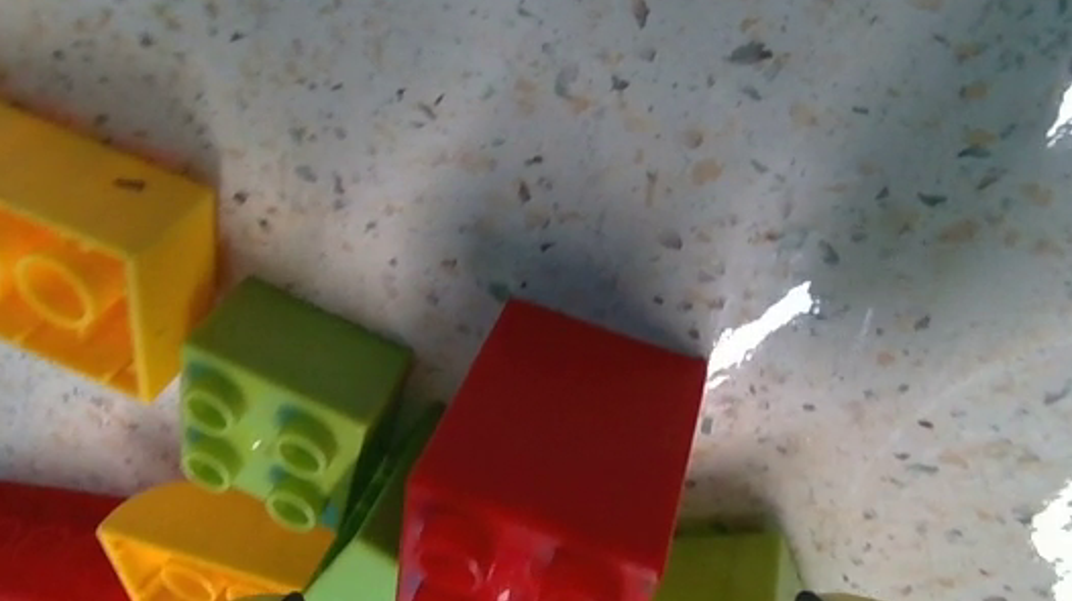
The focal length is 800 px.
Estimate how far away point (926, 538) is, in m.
0.127
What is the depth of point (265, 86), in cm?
11.1
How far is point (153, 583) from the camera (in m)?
0.170
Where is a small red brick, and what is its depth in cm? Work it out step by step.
Position in the image: (557, 494)
Edges: (418, 460), (668, 540)
Span in the image = sqrt((668 - 418)**2 + (540 - 460)**2) = 262 px
Actual span ~ 3.1 cm
Distance from the camera = focal length * actual span / span in the image = 800 * 3.1 / 262 = 9.5 cm
